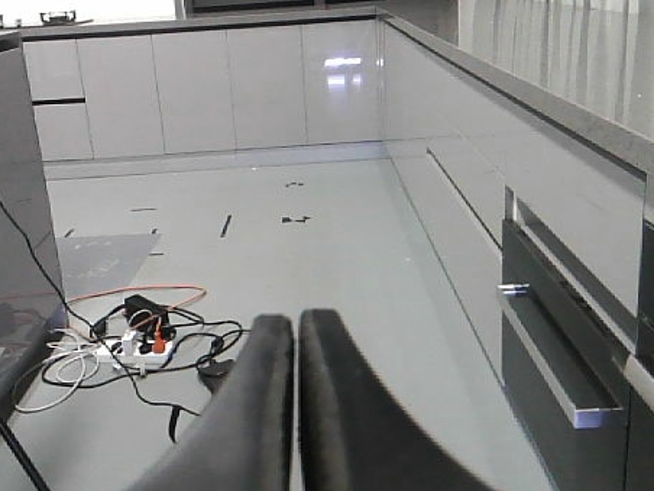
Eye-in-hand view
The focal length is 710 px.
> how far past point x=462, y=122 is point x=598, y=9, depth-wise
approx. 0.68 m
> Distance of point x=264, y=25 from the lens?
approx. 3.69 m
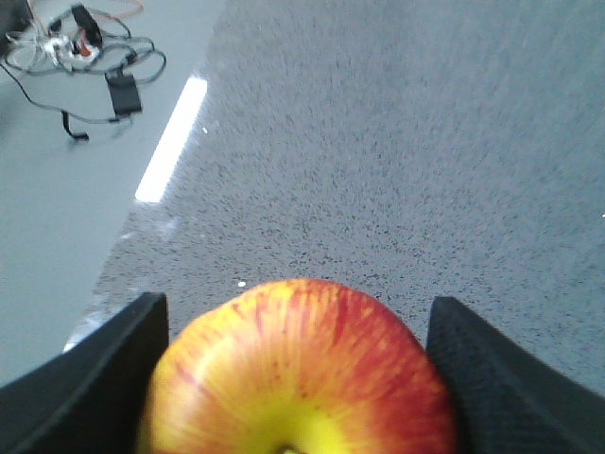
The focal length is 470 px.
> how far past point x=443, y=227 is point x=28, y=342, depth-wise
approx. 0.77 m
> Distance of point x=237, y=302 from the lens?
approx. 0.11 m
